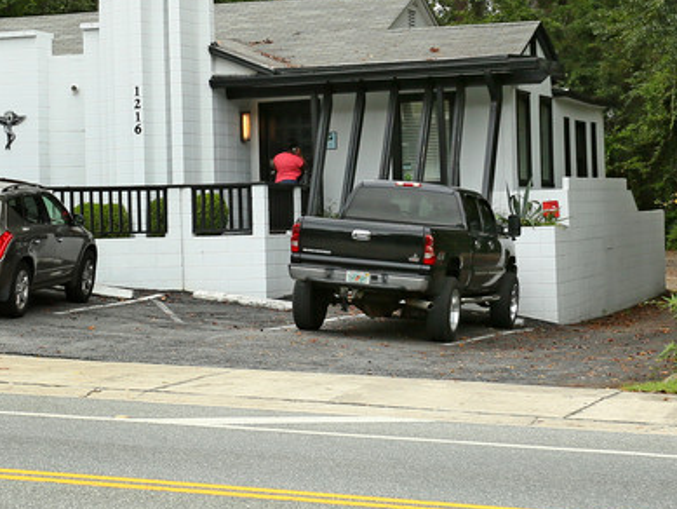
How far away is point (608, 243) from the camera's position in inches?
1048

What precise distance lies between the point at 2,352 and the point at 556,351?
22.8 feet

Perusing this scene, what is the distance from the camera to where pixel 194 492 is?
855 centimetres

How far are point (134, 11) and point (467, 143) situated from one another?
6.34 metres

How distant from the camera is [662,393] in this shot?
46.4 feet

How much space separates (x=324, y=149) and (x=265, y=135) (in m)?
1.78

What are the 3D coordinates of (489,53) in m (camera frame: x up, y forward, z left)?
(3.51, 25.55, -2.64)

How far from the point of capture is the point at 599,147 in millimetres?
33595

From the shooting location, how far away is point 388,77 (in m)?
25.4

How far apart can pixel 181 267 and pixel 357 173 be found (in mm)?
4816

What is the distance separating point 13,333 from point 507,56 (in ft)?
34.4

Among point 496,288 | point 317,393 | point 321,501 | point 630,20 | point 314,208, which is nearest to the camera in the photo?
point 321,501

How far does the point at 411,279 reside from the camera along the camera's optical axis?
1809 centimetres

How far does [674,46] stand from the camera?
3856 cm

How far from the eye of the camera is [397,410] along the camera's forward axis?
12.8 metres

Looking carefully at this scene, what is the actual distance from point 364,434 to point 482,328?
10149 mm

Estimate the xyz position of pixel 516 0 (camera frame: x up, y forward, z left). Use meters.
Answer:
(7.92, 45.72, -5.54)

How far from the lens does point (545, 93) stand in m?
27.8

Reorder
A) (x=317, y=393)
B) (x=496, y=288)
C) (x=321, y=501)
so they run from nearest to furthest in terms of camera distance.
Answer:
1. (x=321, y=501)
2. (x=317, y=393)
3. (x=496, y=288)

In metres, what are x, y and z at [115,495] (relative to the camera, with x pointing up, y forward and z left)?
(-1.37, 8.37, 1.27)

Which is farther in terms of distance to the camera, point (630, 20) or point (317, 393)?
point (630, 20)

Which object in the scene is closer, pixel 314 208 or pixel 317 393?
pixel 317 393
